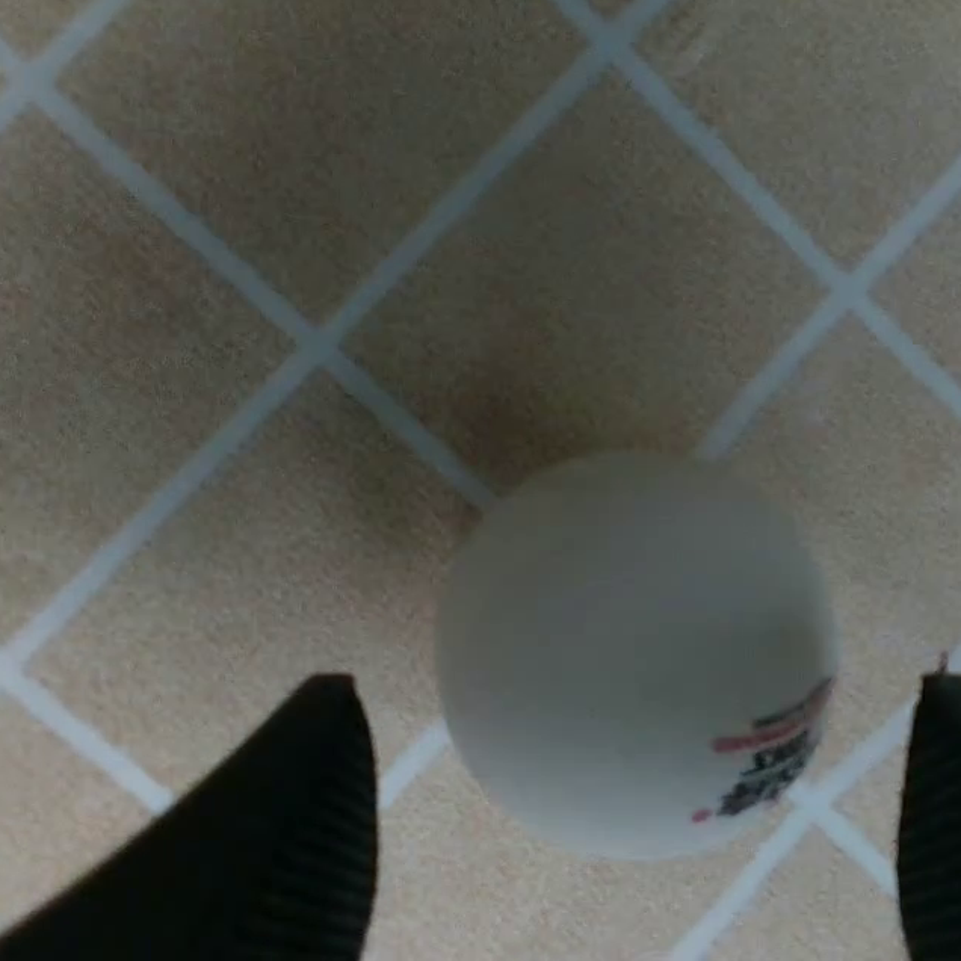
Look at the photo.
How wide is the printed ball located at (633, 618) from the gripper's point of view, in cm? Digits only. 3.8
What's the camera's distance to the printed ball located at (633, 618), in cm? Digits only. 11.9
